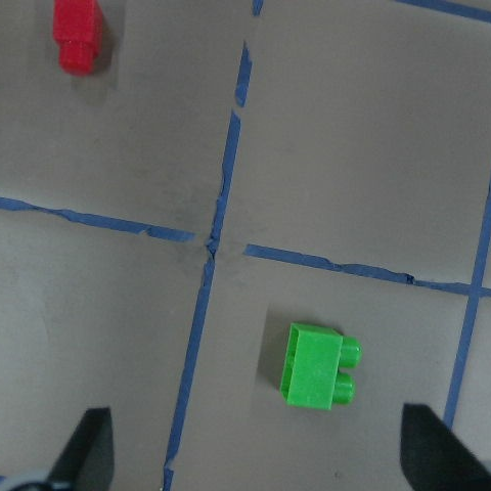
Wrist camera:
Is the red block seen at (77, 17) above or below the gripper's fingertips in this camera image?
The red block seen at (77, 17) appears above the gripper's fingertips in the camera image.
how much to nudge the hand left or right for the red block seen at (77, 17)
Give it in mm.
Taken left-right from the claw, the red block seen at (77, 17) is located 123 mm left.
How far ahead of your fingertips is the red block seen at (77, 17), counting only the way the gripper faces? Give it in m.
The along-axis distance from the fingertips to the red block seen at (77, 17) works out to 0.227 m.
